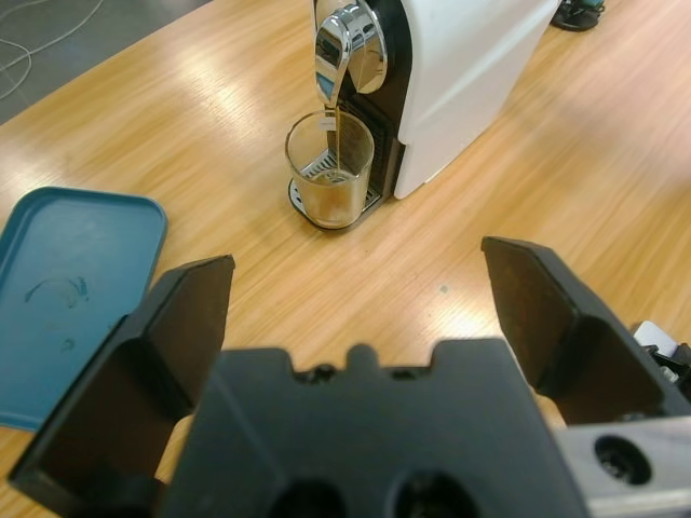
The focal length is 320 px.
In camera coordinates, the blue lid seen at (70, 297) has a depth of 321mm.
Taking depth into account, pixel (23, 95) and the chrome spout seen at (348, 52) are 1923mm apart.
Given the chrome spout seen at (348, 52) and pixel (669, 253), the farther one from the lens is pixel (669, 253).
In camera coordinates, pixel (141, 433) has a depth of 73mm.
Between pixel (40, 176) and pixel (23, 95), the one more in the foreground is pixel (40, 176).
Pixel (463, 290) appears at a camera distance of 341mm.
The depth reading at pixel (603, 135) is 410mm.
